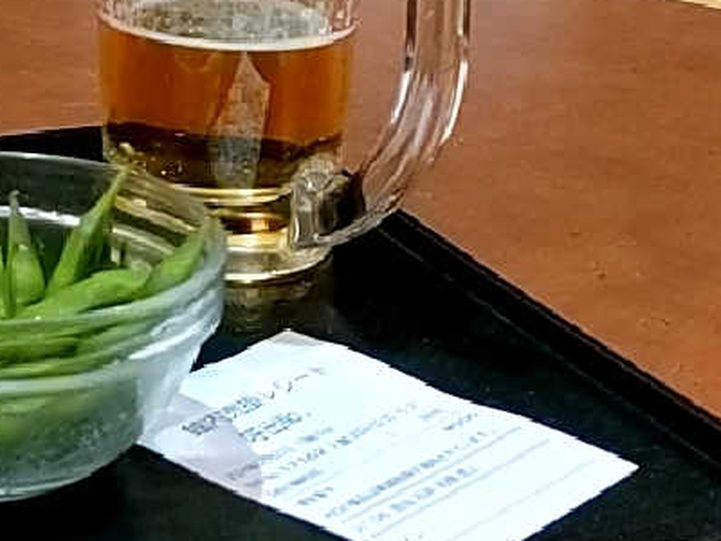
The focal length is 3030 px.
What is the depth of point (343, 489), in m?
0.733
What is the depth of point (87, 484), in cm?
73.2
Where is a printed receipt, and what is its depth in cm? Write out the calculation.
Location: (379, 455)
Opposite edges: (173, 404), (619, 480)
Apparent span = √((619 - 173)² + (480 - 404)²) = 452 px
Actual span ≈ 11.1 cm
Depth = focal length · actual span / apparent span = 3030 · 11.1 / 452 = 74.4 cm
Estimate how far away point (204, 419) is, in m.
0.753
